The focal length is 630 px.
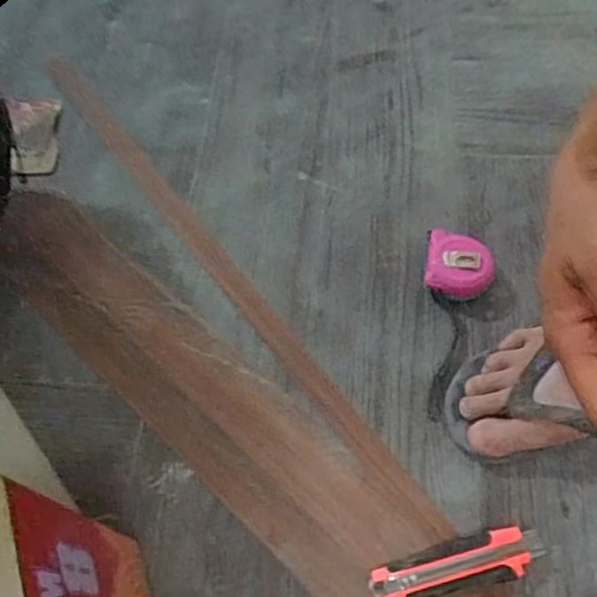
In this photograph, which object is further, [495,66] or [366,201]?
[495,66]

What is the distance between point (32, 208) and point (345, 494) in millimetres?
469

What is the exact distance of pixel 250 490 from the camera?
55.3 centimetres

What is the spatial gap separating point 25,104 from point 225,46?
0.268m

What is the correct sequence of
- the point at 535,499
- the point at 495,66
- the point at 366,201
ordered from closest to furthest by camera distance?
the point at 535,499, the point at 366,201, the point at 495,66

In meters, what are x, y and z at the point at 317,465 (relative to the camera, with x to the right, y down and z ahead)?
(0.017, 0.149, 0.561)

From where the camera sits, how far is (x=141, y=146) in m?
0.776

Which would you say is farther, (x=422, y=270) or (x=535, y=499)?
(x=422, y=270)

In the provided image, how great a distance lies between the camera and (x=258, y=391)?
23.64 inches

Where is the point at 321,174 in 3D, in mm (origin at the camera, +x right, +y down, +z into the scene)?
(26, -144, 727)

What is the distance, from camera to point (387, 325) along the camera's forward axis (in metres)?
0.632

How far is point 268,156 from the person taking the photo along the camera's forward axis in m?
0.749

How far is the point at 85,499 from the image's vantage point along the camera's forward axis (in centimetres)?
56.4

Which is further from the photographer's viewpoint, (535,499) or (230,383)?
(230,383)

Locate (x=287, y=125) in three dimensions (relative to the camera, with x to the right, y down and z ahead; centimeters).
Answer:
(-1.3, -20.8, 75.6)

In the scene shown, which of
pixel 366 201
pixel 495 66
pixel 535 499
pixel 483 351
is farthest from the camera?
pixel 495 66

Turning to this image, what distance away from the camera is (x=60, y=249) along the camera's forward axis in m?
0.691

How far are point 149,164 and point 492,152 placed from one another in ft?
1.321

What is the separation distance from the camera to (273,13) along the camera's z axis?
873mm

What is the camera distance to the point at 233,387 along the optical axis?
603 millimetres

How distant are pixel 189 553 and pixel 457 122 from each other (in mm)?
557

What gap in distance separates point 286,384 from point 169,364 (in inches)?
4.63

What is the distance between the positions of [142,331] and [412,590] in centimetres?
34.6
